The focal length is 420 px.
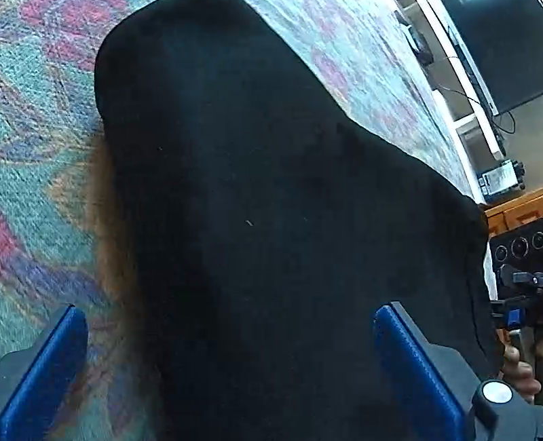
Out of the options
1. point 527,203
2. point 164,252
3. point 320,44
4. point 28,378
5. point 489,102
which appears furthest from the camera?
point 489,102

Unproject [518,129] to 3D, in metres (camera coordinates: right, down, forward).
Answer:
(1.190, -0.411, 1.694)

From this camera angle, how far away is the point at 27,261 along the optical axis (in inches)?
3.97

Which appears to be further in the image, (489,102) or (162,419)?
(489,102)

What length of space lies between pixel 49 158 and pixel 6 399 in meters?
0.078

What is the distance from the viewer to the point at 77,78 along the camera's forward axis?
13.4 cm

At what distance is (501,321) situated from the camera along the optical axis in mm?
333

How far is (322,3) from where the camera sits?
1.410ft

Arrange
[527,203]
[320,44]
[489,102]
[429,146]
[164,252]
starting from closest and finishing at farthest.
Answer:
[164,252]
[320,44]
[429,146]
[527,203]
[489,102]

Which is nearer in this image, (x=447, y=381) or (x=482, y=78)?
(x=447, y=381)

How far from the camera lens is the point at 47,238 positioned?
0.356 feet

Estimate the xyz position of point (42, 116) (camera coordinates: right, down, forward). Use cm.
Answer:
(-7.5, -3.4, 11.8)

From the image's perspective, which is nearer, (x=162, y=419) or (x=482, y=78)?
(x=162, y=419)

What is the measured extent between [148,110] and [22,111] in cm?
4.3

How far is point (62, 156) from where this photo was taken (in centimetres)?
12.1

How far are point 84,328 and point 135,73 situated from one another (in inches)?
3.05

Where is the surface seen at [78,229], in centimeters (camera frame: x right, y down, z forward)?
(-5.9, 0.3, 11.8)

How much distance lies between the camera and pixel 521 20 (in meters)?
1.481

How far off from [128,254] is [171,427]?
59 mm

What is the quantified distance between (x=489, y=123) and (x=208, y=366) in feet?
5.844

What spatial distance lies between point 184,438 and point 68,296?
5.4 centimetres

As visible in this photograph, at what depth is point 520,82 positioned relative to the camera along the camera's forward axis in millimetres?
1493

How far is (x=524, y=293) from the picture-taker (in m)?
0.308
